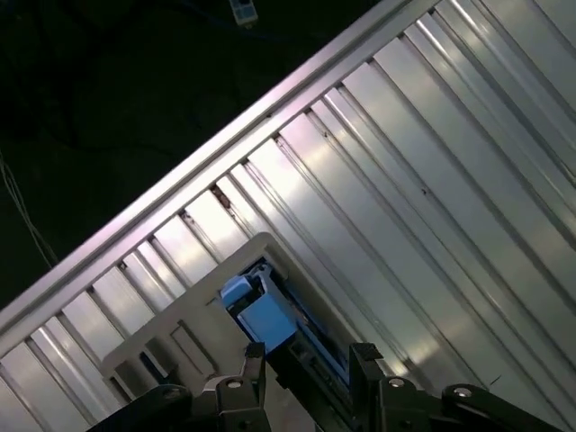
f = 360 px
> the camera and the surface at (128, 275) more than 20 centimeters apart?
yep
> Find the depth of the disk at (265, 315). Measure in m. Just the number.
0.19
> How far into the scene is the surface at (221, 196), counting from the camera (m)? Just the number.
0.35
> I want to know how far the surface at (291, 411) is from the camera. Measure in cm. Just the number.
34
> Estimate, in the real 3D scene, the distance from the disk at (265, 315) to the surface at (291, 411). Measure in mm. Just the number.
198
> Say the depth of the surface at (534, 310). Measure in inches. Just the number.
13
